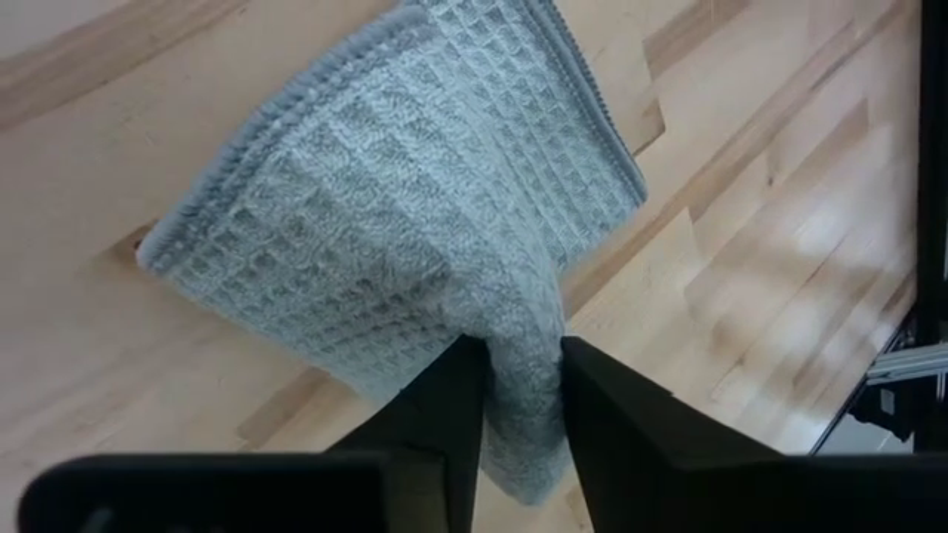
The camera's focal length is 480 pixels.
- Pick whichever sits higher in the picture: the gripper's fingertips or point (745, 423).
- the gripper's fingertips
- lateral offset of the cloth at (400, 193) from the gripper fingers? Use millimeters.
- 28 millimetres to the left
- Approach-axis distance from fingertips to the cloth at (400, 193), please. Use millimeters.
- 12 millimetres
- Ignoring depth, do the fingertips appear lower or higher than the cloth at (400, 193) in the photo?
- lower
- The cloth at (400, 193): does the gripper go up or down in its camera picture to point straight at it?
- up
